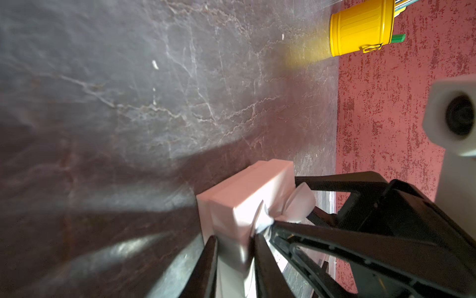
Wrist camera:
For the tool to point directly at the box located at <247, 190>, does it move up or down in the camera picture? Answer in a sentence. Answer: Shift up.
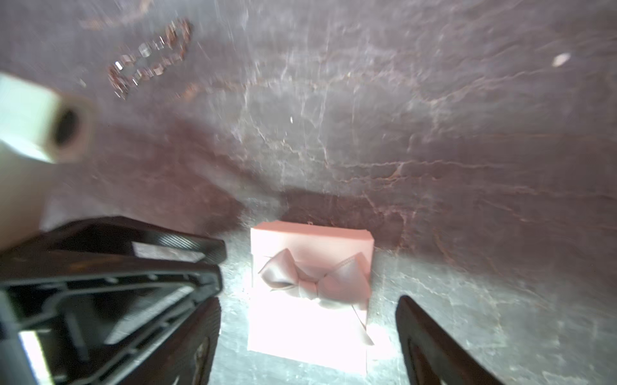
For the tool to point directly at the lid located at <310, 326>, does it move up or down in the camera picture? Answer in a sentence. Answer: Shift down.
